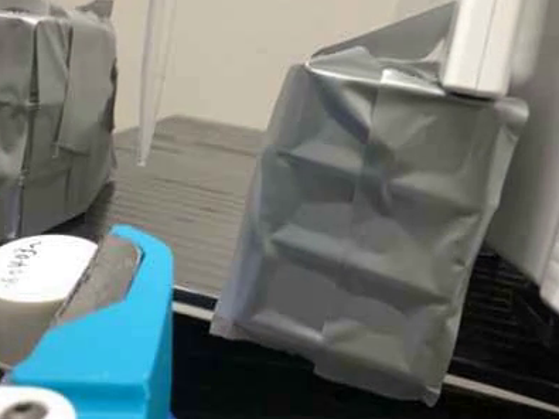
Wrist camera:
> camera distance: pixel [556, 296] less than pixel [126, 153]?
Yep.
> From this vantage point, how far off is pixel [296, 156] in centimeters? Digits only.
23.5
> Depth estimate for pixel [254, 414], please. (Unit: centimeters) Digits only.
29.4
